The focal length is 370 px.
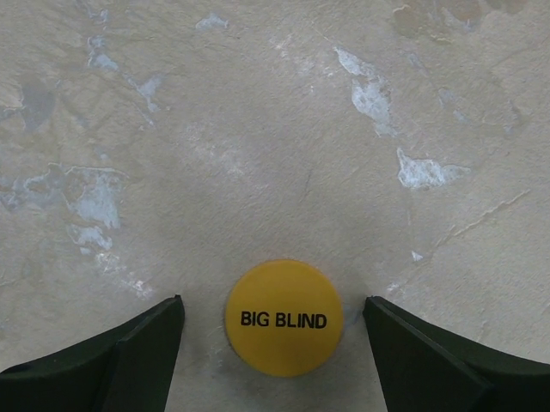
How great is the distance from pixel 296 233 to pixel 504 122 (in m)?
0.10

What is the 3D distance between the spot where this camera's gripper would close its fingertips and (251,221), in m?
0.03

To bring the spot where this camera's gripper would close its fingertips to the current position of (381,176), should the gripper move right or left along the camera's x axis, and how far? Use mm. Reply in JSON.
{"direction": "right", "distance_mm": 44}

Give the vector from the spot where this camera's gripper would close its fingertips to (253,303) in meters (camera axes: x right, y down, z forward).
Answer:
(-0.009, 0.002, 0.005)

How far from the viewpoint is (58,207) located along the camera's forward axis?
0.517 feet

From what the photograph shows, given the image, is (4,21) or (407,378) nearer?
(407,378)

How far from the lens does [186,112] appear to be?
0.16m

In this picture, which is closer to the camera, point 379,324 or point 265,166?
point 379,324

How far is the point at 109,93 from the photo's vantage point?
0.16m

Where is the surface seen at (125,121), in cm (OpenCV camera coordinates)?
(-6.2, -3.5, 15.7)

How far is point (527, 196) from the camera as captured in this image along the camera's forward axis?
0.15 meters

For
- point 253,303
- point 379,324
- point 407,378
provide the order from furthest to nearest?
point 253,303, point 379,324, point 407,378

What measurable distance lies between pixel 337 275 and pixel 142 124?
0.10 metres

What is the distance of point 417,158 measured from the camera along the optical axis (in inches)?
6.04

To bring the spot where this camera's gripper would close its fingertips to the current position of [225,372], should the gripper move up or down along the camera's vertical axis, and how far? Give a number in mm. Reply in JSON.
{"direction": "down", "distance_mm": 32}

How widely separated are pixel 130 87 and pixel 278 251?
9.3cm

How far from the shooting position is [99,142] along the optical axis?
0.16 m

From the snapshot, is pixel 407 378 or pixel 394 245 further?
pixel 394 245

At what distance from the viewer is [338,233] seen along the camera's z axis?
154mm

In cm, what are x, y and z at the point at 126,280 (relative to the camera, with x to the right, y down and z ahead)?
(-6.2, 3.1, 15.7)

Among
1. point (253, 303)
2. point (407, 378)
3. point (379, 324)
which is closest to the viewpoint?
point (407, 378)

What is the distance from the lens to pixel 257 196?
6.11 inches

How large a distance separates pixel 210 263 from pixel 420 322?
8.6 centimetres

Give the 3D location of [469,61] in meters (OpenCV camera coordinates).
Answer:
(0.081, -0.060, 0.153)

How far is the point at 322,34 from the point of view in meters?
0.15

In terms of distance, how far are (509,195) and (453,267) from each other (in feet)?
0.12

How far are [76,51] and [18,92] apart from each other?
0.099 ft
